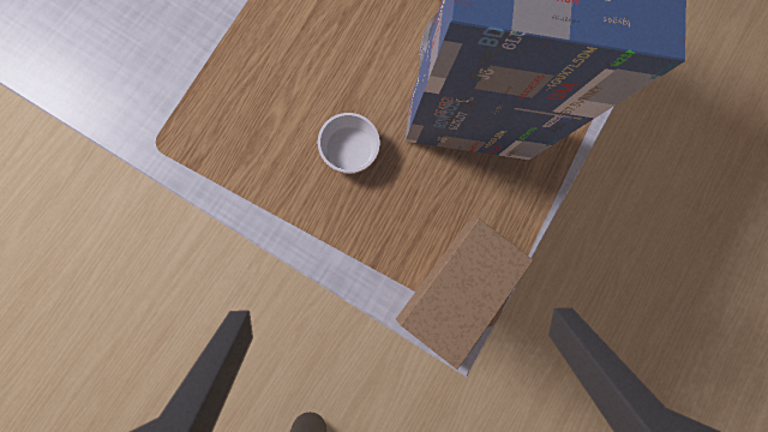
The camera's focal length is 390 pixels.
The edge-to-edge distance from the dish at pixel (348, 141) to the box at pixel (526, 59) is 0.027 m.
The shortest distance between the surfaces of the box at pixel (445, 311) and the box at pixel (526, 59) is 0.074 m.
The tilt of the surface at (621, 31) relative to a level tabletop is 0°.
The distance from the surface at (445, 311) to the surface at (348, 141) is 0.186 m.
